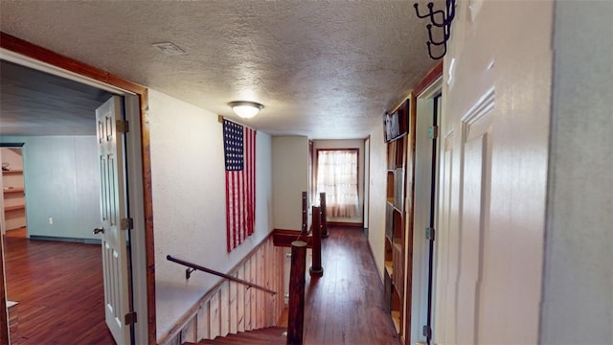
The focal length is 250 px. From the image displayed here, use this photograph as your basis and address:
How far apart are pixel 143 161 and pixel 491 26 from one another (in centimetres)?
218

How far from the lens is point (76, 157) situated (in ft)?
15.7

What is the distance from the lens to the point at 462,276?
18.1 inches

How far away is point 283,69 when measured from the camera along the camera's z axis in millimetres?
1486

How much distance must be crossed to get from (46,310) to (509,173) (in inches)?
164

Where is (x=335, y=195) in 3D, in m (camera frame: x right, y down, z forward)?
(0.75, 0.60, 6.33)

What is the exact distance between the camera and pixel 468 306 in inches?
16.6

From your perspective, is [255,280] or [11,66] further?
[255,280]

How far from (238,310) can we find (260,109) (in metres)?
2.89

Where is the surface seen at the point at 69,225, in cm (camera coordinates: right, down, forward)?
(-465, 104, 487)

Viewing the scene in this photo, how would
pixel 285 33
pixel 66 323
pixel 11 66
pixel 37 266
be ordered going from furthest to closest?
pixel 37 266
pixel 66 323
pixel 11 66
pixel 285 33

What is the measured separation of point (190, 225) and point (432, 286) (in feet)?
7.37

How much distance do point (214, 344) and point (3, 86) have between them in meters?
2.68

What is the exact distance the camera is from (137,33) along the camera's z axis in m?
1.10

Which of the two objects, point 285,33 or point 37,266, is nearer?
point 285,33

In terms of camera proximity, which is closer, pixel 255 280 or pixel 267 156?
pixel 255 280

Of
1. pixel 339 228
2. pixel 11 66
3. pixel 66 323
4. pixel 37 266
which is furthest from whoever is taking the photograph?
pixel 339 228

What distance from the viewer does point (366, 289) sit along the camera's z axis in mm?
3131

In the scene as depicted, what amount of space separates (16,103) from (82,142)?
290 centimetres

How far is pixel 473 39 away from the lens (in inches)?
16.8

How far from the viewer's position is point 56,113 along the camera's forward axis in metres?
2.78

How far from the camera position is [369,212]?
4816 millimetres

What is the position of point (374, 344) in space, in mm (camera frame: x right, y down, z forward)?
(613, 1539, 2221)
